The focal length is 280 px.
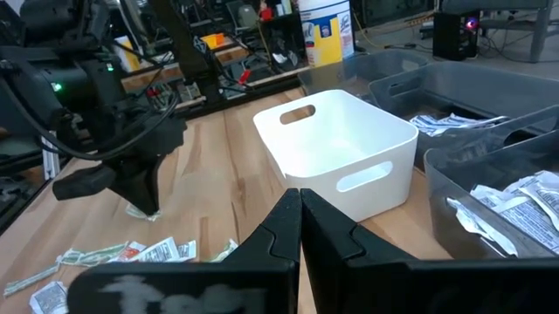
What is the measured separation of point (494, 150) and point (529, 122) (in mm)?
34

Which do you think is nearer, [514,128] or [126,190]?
[514,128]

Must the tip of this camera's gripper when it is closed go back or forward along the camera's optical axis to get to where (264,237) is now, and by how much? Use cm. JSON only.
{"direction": "back", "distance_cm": 4.2}

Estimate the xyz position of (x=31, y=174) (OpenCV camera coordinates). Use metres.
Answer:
(-0.549, 0.045, 0.625)

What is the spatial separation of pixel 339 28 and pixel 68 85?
505 mm

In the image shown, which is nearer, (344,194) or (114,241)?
(344,194)

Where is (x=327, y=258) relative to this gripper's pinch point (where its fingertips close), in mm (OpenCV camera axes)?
(1, 7, -40)

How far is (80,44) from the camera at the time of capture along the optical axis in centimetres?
27.7

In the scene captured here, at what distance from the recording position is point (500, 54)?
10.287 feet

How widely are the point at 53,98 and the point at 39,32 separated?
0.080 m

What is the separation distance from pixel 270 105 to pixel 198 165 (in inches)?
10.10

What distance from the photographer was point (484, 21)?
3.203 meters

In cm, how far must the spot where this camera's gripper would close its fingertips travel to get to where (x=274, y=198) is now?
25.2

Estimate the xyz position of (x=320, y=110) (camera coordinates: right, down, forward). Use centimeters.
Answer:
(6.3, -6.7, 42.4)

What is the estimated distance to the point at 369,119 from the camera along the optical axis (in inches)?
13.86

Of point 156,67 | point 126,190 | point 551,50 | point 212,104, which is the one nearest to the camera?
point 126,190

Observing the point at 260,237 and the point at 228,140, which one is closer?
the point at 260,237

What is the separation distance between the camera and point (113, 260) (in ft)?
1.065

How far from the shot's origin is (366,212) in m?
0.287

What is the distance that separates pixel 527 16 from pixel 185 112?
3.913 metres

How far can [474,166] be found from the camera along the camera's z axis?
26.4 centimetres

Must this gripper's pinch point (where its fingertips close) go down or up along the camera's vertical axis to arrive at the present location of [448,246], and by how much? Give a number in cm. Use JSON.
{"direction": "down", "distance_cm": 5.8}

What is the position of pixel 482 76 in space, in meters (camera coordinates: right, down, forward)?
(0.267, -0.103, 0.366)

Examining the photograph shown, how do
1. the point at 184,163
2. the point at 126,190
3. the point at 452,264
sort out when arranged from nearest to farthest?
the point at 452,264
the point at 126,190
the point at 184,163

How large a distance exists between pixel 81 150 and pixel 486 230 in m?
0.347

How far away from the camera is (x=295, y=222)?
0.247 ft

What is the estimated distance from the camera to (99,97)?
29.2 cm
